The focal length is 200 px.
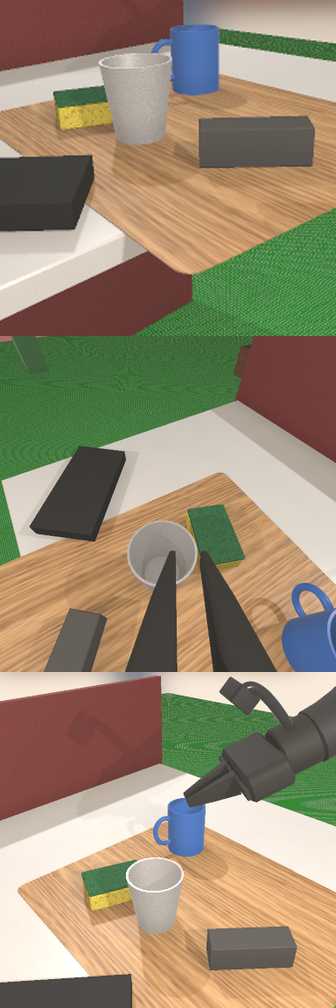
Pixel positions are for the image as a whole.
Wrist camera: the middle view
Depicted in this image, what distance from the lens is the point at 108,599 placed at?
31.2 cm

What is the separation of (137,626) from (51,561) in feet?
0.582

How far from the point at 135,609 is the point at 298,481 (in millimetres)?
446

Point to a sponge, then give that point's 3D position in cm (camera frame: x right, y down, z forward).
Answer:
(214,536), at (7.8, 5.3, 33.8)

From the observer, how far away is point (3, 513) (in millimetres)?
1373

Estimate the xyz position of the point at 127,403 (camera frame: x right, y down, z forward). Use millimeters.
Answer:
(-441, -1103, 2230)

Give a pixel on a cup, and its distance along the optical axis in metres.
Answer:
(156, 550), 0.332 metres

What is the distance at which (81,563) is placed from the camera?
0.343 m

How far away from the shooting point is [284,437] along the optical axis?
0.569m

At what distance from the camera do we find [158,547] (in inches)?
12.91

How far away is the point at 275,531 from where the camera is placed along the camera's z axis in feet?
1.279

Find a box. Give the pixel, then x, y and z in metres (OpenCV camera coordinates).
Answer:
(81,495), at (-0.165, -0.016, 0.391)

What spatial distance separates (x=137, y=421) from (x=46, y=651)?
205.3 cm

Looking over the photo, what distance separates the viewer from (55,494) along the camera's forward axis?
39.1 centimetres

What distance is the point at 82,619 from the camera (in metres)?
0.259

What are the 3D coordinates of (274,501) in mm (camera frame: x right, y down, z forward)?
(231, -6, 434)

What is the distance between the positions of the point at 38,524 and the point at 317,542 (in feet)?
1.661

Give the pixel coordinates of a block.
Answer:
[76, 644]
